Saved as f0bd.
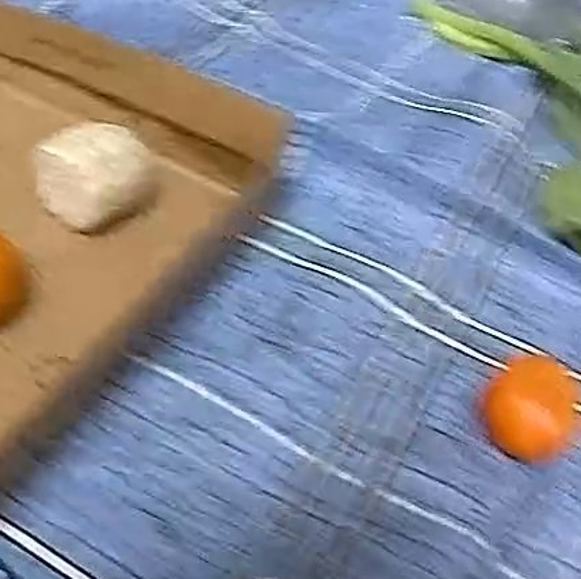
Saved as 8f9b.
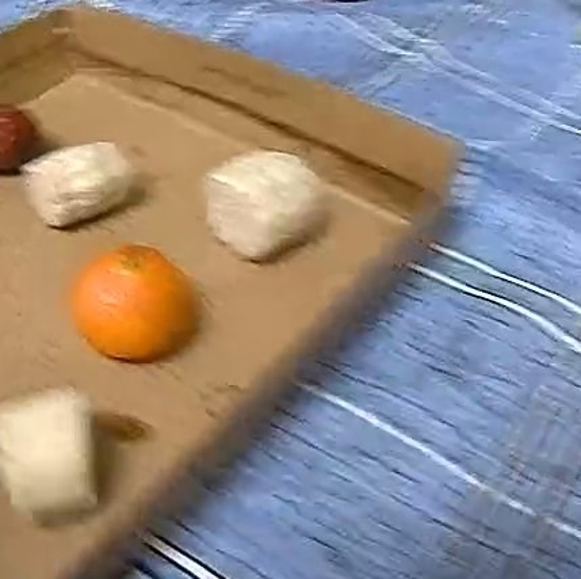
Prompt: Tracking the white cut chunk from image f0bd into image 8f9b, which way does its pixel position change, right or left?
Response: right

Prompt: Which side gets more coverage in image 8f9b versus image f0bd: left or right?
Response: left

